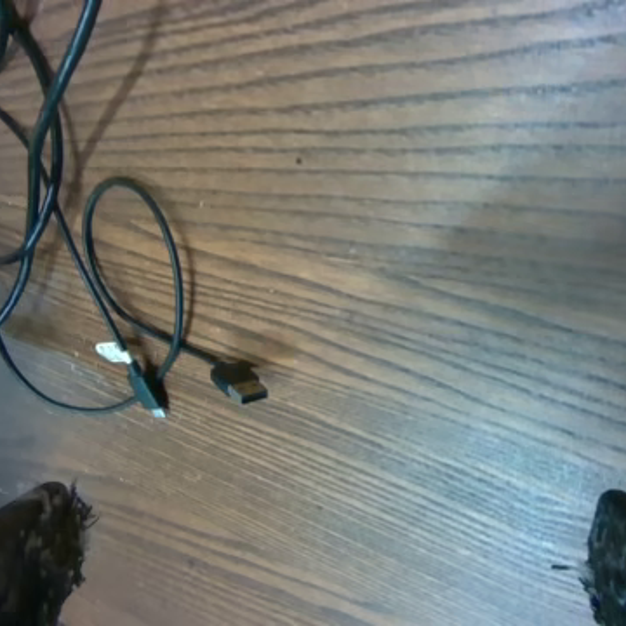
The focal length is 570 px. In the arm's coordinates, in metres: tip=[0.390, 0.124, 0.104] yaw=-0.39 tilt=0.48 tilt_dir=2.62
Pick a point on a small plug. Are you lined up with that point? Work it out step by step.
Small plug: at (235, 379)
Spot straight below the gripper: (500, 308)
Offset right in the image ≈ -0.102 m
Offset up in the image ≈ -0.045 m
Image right, in the arm's axes = (cos(yaw), sin(yaw)) = (cos(-0.39), sin(-0.39)) = (0.925, -0.380)
Image up, in the arm's axes = (-sin(yaw), cos(yaw)) = (0.380, 0.925)
Move = offset right * image right + offset up * image up = -0.102 * (0.925, -0.380) + (-0.045) * (0.380, 0.925) = (-0.111, -0.003) m
New position = tip + move = (0.390, 0.124) + (-0.111, -0.003) = (0.279, 0.121) m
Distance to move = sqrt((-0.111)^2 + (-0.003)^2) = 0.111 m
Lined up (within 0.02 m)? 0.111 >= 0.02, so no
